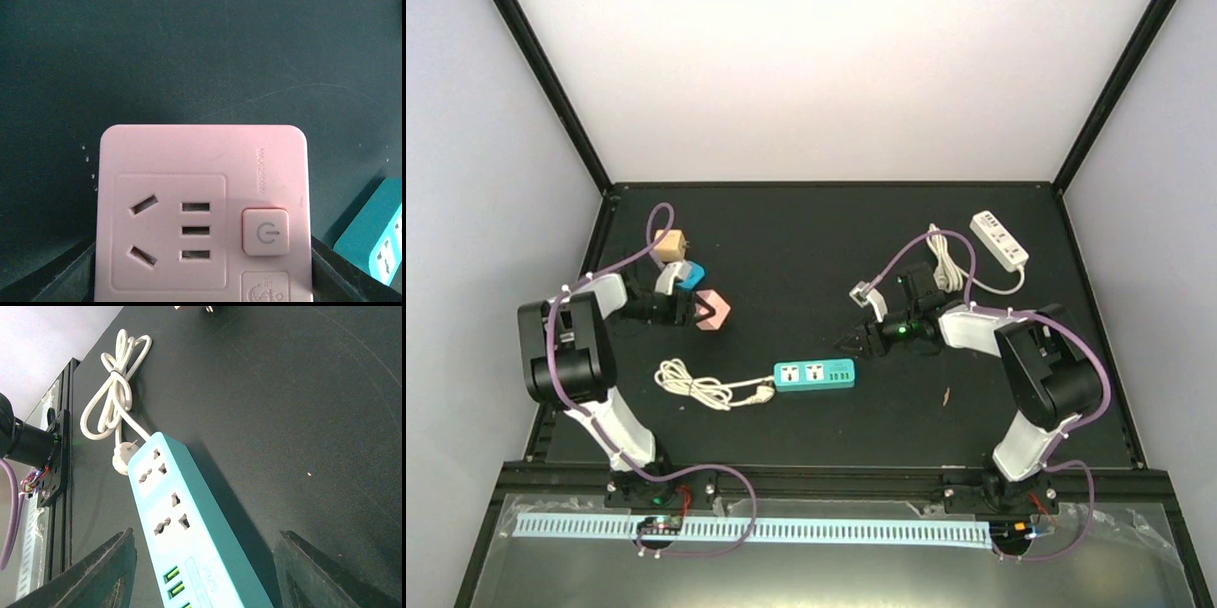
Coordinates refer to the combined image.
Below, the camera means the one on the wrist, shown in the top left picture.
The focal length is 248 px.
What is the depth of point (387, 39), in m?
0.335
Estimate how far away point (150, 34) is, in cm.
13.5
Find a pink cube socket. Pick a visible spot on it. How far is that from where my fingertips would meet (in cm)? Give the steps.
Where the fingertips would meet: at (203, 238), depth ≈ 9.6 cm
Pink cube socket: at (189, 189), depth ≈ 7.4 cm
Ahead = object depth - fingertip depth = 7.4 - 9.6 = -2.2 cm
Right of the fingertips ≈ -0.4 cm
Down from the fingertips ≈ -2.2 cm
Distance = √(ahead² + right² + down²) = √((-2.2)² + (-0.4)² + (-2.2)²) = 3.1 cm
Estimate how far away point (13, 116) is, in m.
0.099
